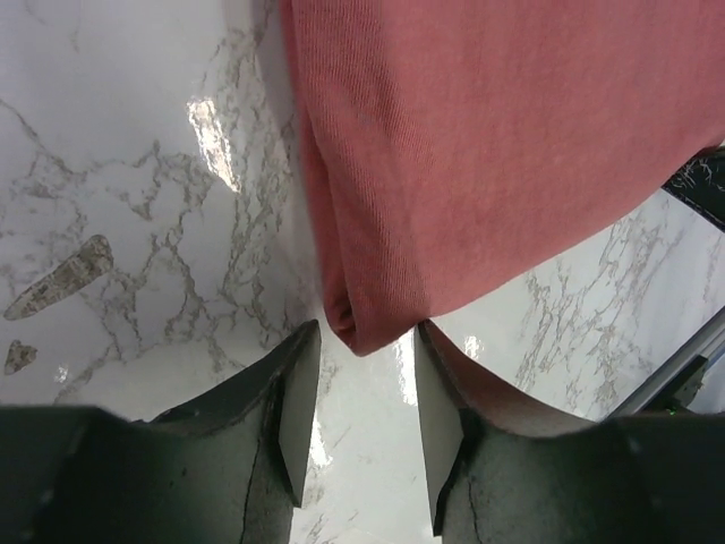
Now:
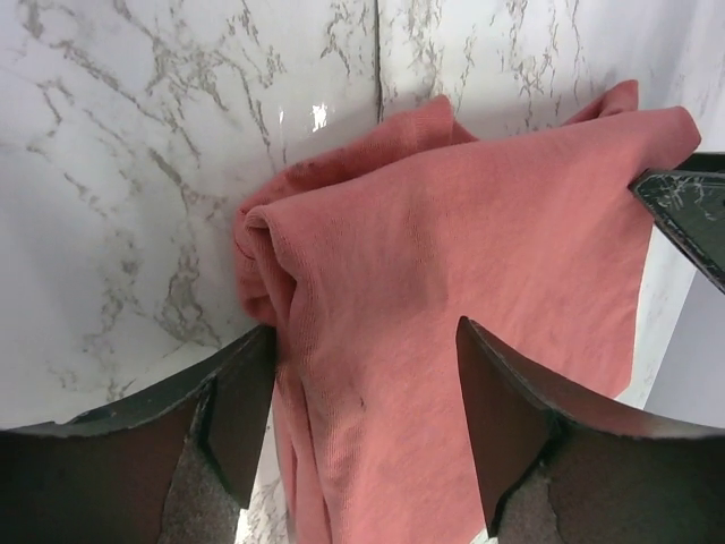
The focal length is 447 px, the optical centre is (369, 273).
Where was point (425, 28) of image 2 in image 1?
out of view
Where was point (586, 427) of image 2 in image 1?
on the gripper
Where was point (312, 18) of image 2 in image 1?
out of view
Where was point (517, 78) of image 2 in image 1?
out of view
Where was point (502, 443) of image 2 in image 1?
on the gripper
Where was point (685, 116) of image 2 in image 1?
out of view
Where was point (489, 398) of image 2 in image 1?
on the gripper
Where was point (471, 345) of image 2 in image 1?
on the gripper
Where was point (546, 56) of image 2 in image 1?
out of view
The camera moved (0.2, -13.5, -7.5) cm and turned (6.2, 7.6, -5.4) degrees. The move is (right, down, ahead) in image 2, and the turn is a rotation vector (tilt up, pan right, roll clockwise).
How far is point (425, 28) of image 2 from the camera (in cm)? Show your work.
In image 1: out of view, so can't triangulate
Depth ≈ 14.8 cm
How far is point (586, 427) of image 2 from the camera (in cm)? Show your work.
In image 1: it moves with the camera, so can't triangulate
Depth ≈ 6.1 cm
